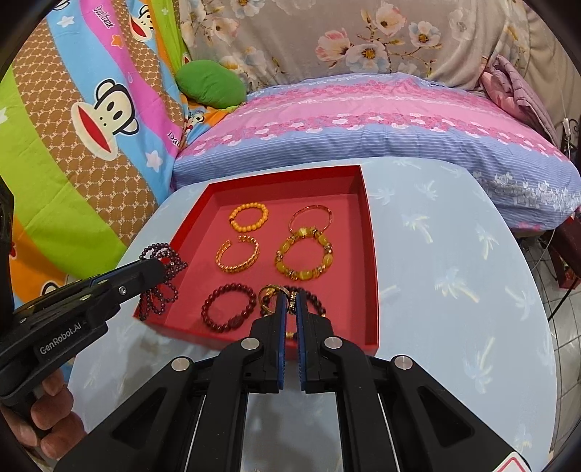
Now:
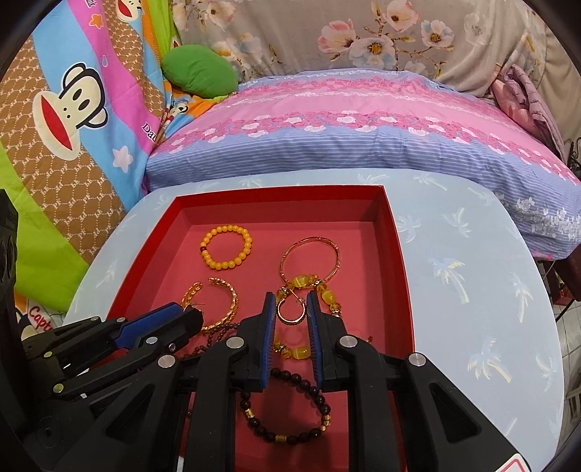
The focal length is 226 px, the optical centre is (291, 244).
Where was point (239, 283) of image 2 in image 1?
[259, 238]
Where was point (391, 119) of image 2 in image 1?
[378, 118]
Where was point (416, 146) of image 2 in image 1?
[396, 137]
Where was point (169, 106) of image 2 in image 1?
[187, 117]
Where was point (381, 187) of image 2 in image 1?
[359, 166]
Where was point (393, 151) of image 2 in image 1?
[377, 143]
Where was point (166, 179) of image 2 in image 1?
[191, 178]
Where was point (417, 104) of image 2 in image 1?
[405, 103]
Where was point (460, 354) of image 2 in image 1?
[428, 277]
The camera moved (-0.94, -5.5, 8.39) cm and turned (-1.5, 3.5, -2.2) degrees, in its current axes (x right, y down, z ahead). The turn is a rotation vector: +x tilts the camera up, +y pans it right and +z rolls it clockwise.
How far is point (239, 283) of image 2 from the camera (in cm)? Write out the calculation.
Match in image 1: (259, 238)
Lens distortion: small
Corrected for the turn = (259, 238) rotated by (1.5, -3.5, 2.2) degrees = (245, 230)
Disparity in y = 230 - 283 = -53 px
Pixels from centre = 230 - 244 = -14 px
Depth = (focal length * move down - pixels from centre * move ahead) / disparity = (226 * (-5.5) - (-14) * 8.39) / (-53) = (-1243 - (-117.46)) / (-53) = -1125.54 / (-53) = 21.2 cm
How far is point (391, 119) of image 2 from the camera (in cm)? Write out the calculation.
Match in image 1: (378, 118)
Lens distortion: too large to triangulate
Depth ≈ 37.0 cm
